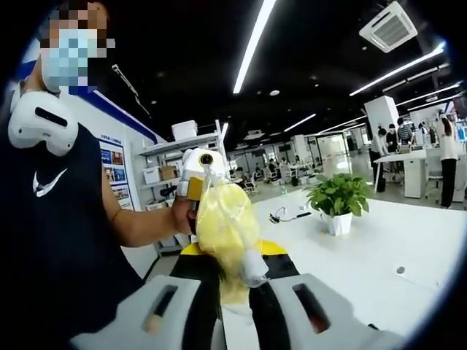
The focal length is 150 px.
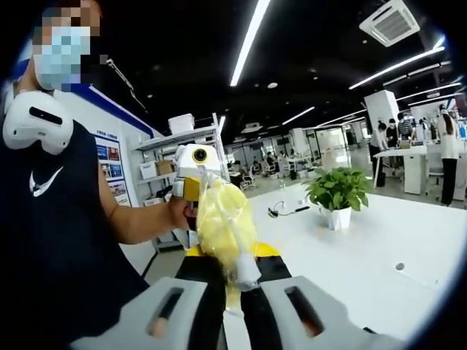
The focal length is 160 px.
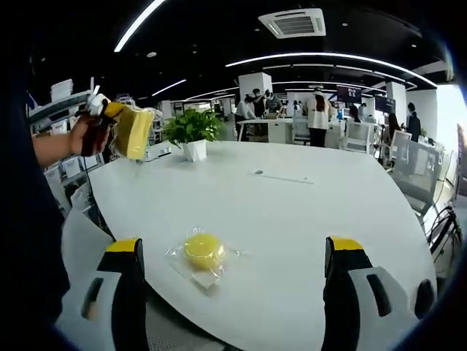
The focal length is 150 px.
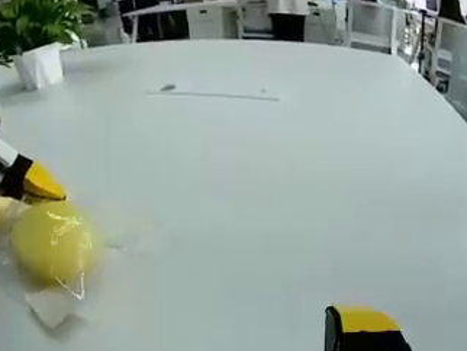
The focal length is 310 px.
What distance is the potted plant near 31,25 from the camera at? 0.611 m.
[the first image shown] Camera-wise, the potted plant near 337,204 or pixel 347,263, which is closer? Pixel 347,263.
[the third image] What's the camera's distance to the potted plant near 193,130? 0.833 m.
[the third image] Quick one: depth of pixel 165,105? 5.455 m.
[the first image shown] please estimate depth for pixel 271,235 0.894 m.
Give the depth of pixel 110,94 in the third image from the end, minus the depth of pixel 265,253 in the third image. 1.266 m.
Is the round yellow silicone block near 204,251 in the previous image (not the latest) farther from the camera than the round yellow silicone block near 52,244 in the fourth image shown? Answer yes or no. Yes.
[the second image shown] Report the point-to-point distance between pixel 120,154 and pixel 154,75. 1.371 m.
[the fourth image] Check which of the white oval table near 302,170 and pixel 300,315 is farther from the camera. The white oval table near 302,170.
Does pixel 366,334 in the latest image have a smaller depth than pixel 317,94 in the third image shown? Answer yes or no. Yes.
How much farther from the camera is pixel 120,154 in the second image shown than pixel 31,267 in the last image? 1.632 m.
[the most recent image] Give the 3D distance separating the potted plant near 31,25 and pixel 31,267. 0.714 m.
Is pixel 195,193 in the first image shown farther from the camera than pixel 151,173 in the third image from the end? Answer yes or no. No.
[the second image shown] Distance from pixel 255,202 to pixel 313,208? 0.675 m.
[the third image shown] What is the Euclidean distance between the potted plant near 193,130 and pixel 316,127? 2.245 m.
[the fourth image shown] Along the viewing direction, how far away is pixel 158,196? 0.345 m.
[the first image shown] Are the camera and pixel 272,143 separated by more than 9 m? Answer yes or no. No.
